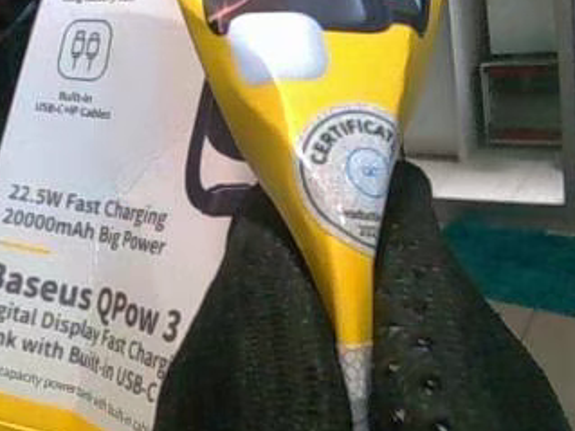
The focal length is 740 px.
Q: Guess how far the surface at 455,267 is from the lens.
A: About 7.5 cm.
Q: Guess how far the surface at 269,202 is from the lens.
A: About 8.4 cm.
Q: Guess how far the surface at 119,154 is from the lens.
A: About 13.4 cm.
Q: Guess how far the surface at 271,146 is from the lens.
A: About 7.4 cm.
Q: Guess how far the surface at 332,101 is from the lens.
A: About 7.4 cm.
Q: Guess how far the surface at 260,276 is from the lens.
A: About 7.4 cm.
